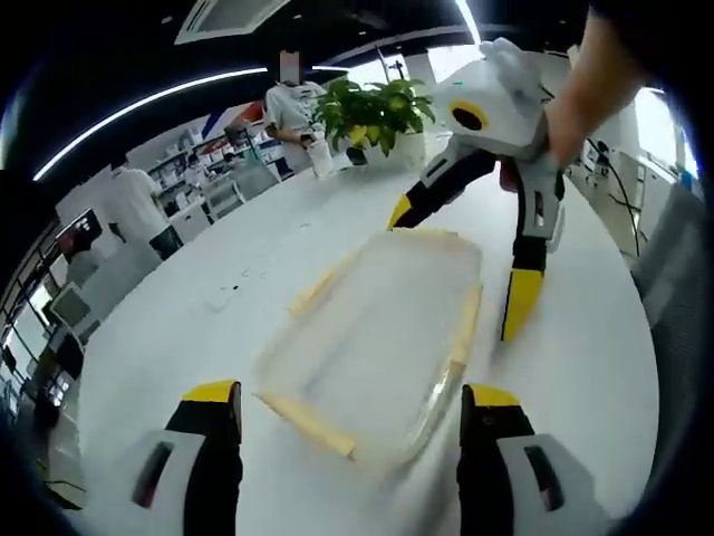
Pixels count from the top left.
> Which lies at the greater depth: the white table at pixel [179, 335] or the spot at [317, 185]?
the spot at [317, 185]
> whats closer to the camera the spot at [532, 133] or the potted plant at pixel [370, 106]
the spot at [532, 133]
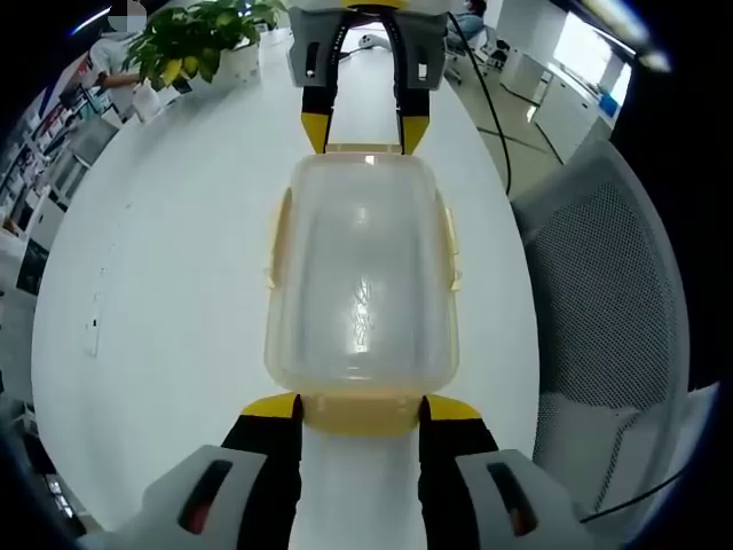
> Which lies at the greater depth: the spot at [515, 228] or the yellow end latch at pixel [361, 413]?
the spot at [515, 228]
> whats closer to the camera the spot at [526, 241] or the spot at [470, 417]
the spot at [470, 417]
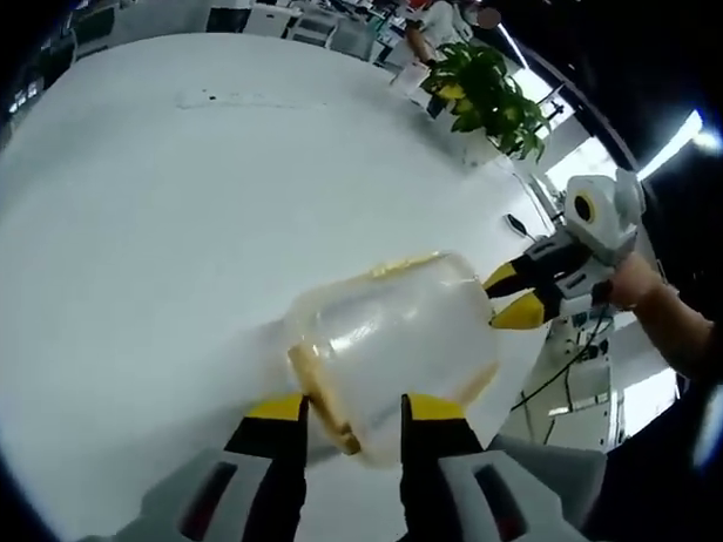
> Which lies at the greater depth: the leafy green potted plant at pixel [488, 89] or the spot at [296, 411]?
the leafy green potted plant at pixel [488, 89]
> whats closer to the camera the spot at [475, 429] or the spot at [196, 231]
the spot at [196, 231]
